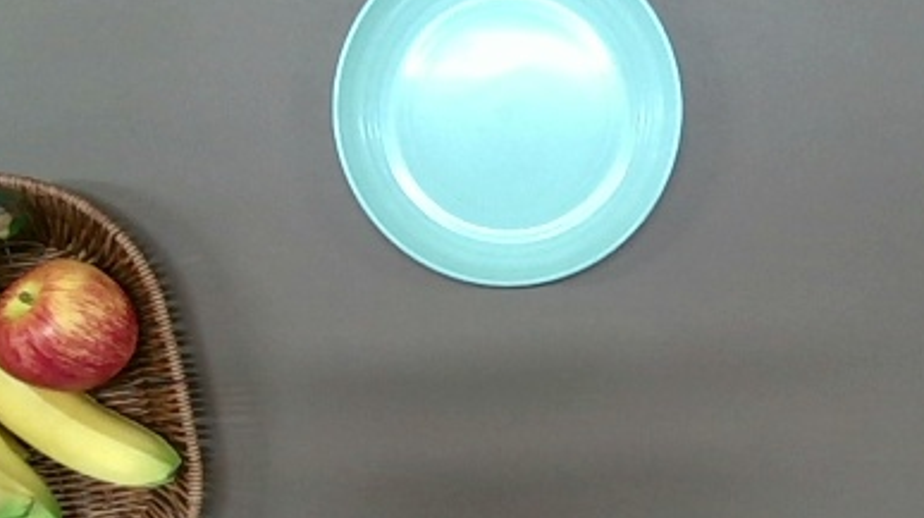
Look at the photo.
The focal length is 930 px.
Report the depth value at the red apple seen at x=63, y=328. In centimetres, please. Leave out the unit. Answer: 50
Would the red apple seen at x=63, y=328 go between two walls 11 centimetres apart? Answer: Yes.
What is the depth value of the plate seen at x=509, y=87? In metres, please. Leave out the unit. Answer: 0.54
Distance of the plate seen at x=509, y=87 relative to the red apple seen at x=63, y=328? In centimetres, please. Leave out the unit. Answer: 28
